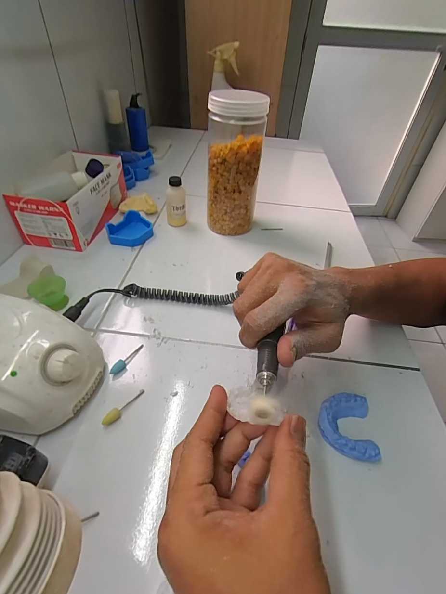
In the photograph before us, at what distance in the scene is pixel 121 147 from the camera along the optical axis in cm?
75.5

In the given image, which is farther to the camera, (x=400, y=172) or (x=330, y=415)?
(x=400, y=172)

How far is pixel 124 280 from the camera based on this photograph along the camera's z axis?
1.472 feet

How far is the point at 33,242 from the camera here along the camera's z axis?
0.484 m

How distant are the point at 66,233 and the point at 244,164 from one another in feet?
0.982

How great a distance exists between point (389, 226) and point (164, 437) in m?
2.538

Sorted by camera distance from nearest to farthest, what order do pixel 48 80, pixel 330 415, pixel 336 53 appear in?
pixel 330 415, pixel 48 80, pixel 336 53

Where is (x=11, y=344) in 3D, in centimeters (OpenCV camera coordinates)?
(-18.5, 4.1, 25.9)

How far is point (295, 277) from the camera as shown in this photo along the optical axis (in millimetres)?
256

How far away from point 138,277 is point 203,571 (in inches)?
14.59

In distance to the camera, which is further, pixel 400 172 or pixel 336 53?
pixel 400 172

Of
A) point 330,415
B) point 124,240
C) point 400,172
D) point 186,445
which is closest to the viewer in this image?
point 186,445

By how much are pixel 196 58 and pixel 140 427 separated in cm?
102.7

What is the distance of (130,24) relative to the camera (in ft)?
2.490

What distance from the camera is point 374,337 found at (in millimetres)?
395

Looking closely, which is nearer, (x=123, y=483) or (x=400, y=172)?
(x=123, y=483)

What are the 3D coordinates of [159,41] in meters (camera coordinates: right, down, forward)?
(-0.221, -0.887, 1.025)

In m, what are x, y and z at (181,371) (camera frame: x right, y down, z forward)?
(-0.047, 0.085, 0.336)

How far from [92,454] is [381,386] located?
311 mm

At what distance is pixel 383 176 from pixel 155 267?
7.867 ft

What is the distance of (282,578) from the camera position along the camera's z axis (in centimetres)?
13.7

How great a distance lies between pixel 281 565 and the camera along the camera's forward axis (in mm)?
140

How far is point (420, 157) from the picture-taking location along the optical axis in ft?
6.992
